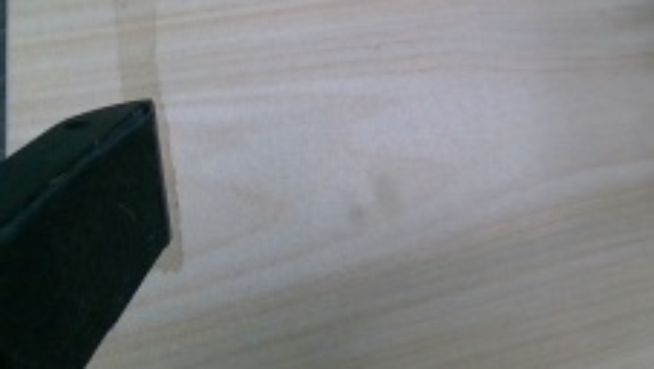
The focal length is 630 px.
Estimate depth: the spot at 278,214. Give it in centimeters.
15.0 cm from the camera.
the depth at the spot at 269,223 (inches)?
Looks like 5.9 in.
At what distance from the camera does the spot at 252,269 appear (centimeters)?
Its depth is about 14.7 cm.
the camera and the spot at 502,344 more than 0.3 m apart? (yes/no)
no
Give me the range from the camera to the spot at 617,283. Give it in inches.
5.6 in.
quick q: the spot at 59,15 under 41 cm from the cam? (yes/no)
yes
